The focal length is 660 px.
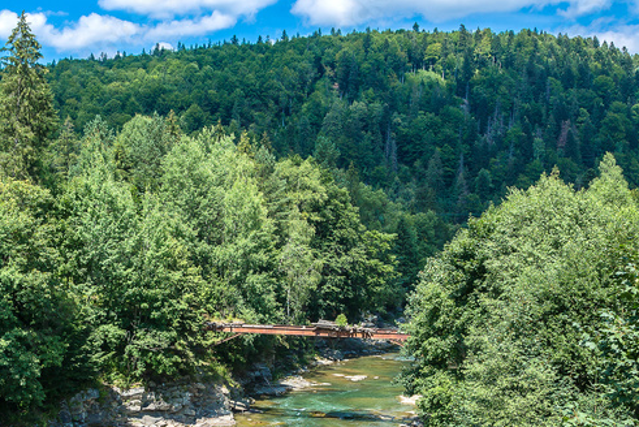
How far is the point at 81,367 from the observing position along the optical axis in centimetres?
3543

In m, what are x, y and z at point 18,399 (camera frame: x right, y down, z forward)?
(-14.98, 9.22, 30.38)

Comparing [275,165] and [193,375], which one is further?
[275,165]

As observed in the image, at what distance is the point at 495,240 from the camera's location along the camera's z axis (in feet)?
109

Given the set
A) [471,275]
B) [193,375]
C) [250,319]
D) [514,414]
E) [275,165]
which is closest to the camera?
[514,414]

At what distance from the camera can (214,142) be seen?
7407cm

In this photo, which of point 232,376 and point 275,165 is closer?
point 232,376

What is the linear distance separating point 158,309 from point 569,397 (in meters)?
25.5

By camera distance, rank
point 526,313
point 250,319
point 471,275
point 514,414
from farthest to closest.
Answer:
point 250,319 > point 471,275 > point 526,313 > point 514,414

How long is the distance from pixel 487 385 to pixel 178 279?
2422cm

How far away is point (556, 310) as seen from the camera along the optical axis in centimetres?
2297

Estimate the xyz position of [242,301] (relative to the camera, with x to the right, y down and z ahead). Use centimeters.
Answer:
(-593, 671, 4933)

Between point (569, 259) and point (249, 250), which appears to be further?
point (249, 250)

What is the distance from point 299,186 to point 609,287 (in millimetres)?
50439

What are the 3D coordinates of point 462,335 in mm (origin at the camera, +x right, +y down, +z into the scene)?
(6643, 5866, 32274)

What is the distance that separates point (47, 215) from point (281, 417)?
63.7ft

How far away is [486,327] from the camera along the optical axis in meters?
28.2

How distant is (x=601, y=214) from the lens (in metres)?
29.3

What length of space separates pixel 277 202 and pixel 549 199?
1403 inches

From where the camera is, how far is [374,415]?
41619 mm

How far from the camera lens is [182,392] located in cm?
3916

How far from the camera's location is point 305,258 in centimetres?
5944

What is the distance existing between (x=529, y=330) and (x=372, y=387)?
29.8 meters
